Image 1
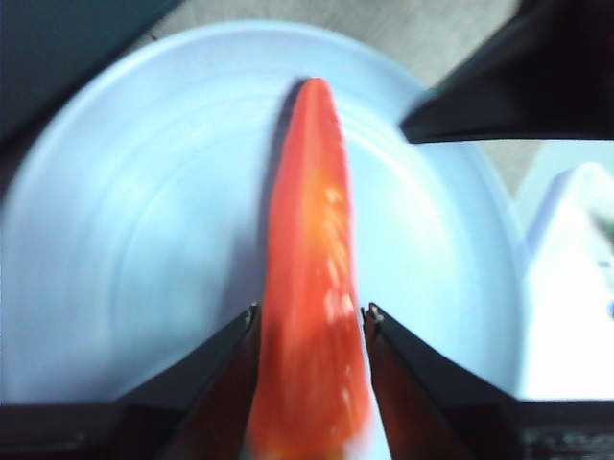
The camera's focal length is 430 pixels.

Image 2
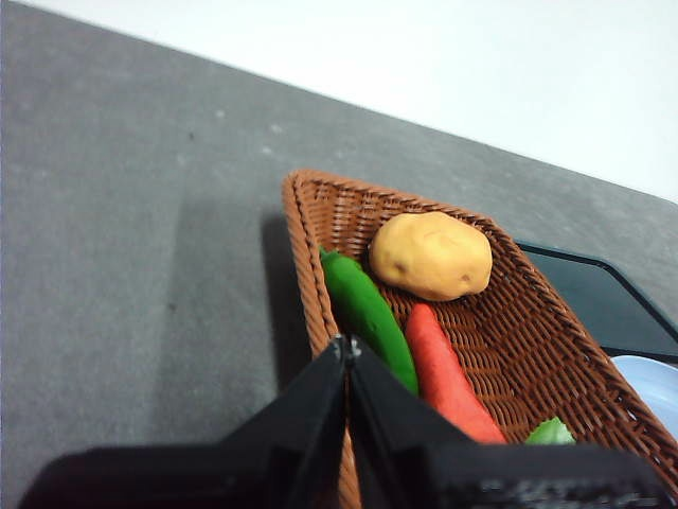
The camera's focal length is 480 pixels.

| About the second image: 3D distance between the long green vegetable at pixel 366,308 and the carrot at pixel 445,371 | 2.3 inches |
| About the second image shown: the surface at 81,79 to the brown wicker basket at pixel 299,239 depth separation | 8.3 inches |
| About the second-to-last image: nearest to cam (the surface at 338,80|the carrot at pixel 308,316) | The carrot at pixel 308,316 |
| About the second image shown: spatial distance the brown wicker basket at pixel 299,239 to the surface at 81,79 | 14.3 inches |
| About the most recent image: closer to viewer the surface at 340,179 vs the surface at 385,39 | The surface at 340,179 |
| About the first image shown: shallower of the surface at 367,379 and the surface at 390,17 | The surface at 367,379 |
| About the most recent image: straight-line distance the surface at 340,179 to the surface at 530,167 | 24.5 inches |
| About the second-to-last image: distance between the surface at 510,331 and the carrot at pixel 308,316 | 6.4 inches |
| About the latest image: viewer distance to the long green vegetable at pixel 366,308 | 11.3 inches |
